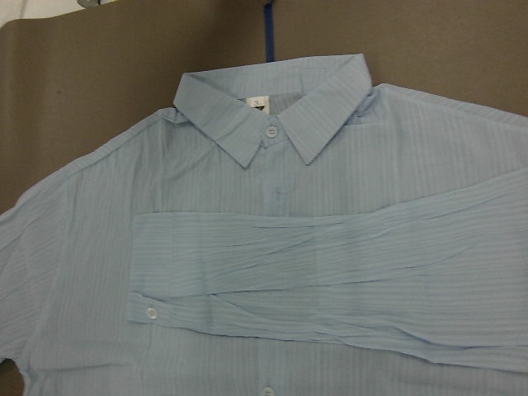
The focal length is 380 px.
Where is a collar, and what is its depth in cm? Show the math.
Pixel: (334, 82)
Endpoints: (195, 125), (359, 104)
Span in the image = sqrt((359 - 195)^2 + (125 - 104)^2) = 165 px
Physical span: about 17.7 cm
Depth = focal length * physical span / span in the image = 380 * 17.7 / 165 = 40.8 cm
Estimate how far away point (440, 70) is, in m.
0.38
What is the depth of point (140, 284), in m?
0.41
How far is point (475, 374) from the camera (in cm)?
31.7
